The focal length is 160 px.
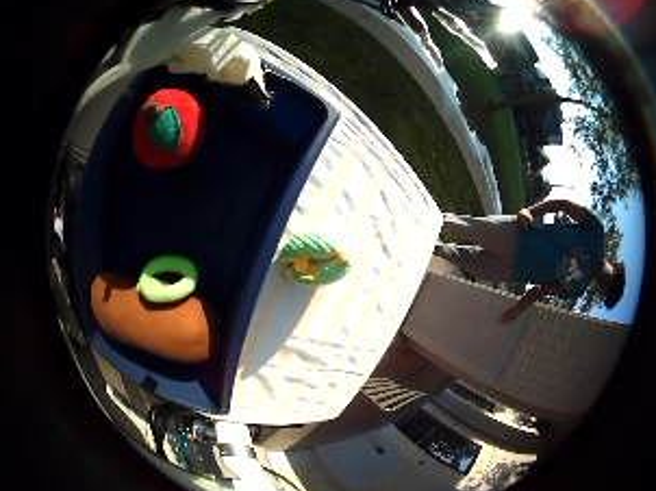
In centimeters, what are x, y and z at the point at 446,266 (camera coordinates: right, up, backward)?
(159.1, -31.6, -187.9)

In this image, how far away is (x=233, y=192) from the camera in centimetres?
18.1

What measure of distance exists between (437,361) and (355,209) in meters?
2.001

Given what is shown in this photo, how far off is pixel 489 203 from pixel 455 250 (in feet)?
10.581

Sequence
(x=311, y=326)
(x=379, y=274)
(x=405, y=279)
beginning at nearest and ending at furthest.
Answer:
(x=311, y=326) < (x=379, y=274) < (x=405, y=279)

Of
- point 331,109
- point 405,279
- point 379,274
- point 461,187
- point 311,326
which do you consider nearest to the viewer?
point 331,109

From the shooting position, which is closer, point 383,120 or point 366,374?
point 366,374

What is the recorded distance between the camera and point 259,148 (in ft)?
0.593

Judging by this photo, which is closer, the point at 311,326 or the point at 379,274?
the point at 311,326

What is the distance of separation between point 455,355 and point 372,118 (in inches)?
87.42

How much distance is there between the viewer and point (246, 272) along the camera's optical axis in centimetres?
13.4

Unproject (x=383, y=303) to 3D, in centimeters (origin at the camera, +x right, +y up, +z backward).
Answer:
(12.0, -13.0, -34.2)

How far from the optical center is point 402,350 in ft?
5.880

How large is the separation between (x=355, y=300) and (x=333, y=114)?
296 mm

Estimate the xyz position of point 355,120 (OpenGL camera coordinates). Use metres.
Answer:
(0.045, 0.220, -0.236)

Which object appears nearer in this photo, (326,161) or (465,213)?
(326,161)

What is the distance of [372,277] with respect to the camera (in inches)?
12.30

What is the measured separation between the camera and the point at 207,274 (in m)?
0.184

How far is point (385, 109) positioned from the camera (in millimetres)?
1059

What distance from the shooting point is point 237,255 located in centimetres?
19.7

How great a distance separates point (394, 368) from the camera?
1812mm

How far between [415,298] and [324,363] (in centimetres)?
176.8

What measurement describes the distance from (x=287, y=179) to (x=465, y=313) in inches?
72.88
